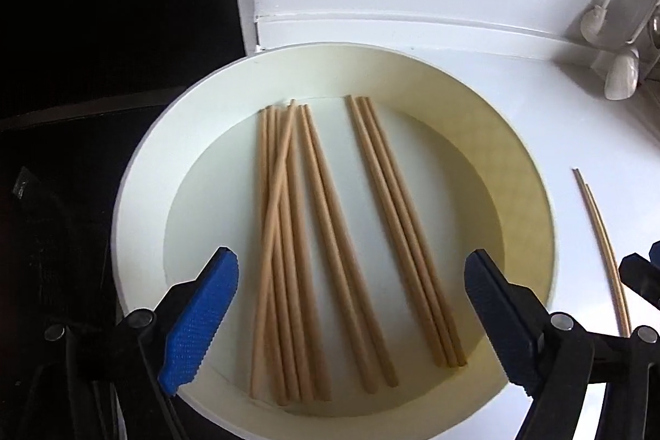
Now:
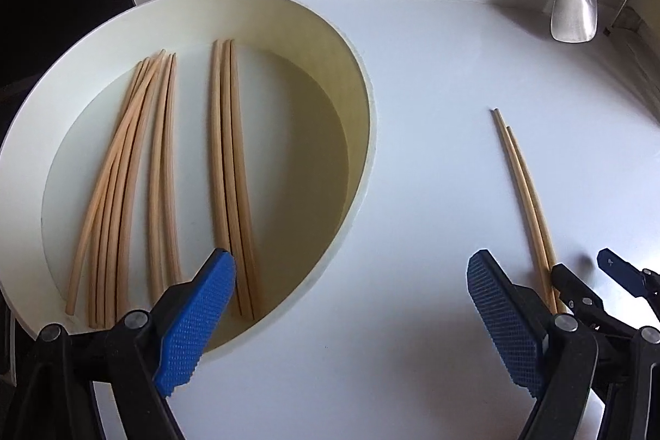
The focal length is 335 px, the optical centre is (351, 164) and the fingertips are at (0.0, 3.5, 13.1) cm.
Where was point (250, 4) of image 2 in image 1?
[393, 66]
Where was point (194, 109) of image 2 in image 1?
[347, 165]
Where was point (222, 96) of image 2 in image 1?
[378, 155]
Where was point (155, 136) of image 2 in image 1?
[315, 189]
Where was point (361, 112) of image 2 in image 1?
[527, 186]
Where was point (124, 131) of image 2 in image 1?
[282, 182]
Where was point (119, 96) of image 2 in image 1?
[247, 144]
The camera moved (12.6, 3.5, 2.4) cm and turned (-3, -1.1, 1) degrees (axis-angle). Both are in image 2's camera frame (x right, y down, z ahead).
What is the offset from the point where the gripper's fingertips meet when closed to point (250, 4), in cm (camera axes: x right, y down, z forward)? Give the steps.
Same point in image 1: (393, 66)
Lens distortion: too large to triangulate
Depth ≈ 24.4 cm
Right of the camera ≈ -8.4 cm
Down from the camera ≈ -13.2 cm
Offset = (right, down, depth) - fingertips = (-8.4, -13.2, 24.4) - (0.0, 3.5, 13.1) = (-8.4, -16.7, 11.3) cm
Between the fingers? no
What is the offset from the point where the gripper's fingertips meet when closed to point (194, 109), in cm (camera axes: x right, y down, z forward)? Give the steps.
Same point in image 1: (347, 165)
Lens distortion: too large to triangulate
Depth ≈ 24.0 cm
Right of the camera ≈ -12.4 cm
Down from the camera ≈ -4.3 cm
Offset = (right, down, depth) - fingertips = (-12.4, -4.3, 24.0) - (0.0, 3.5, 13.1) = (-12.4, -7.8, 10.9) cm
Between the fingers? no
